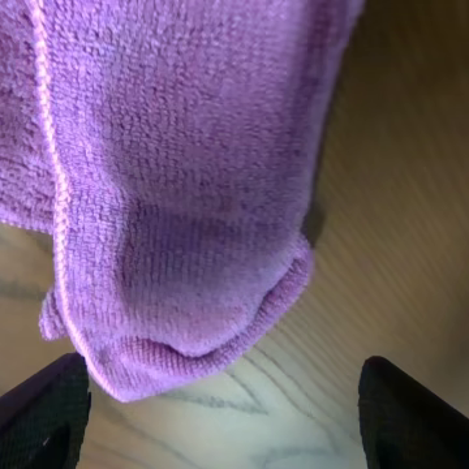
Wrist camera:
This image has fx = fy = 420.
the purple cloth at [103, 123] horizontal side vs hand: left
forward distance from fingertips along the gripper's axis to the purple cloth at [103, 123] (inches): 2
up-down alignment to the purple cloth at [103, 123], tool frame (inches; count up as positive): 2
